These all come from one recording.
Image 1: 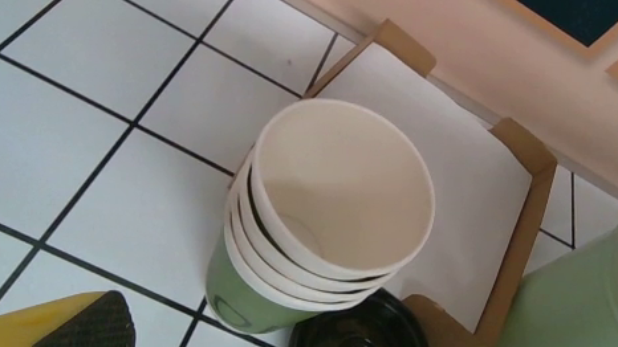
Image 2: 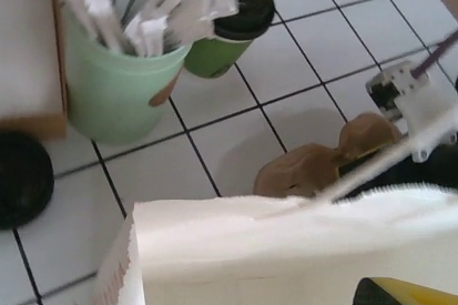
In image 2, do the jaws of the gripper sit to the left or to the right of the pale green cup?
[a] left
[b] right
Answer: [b] right
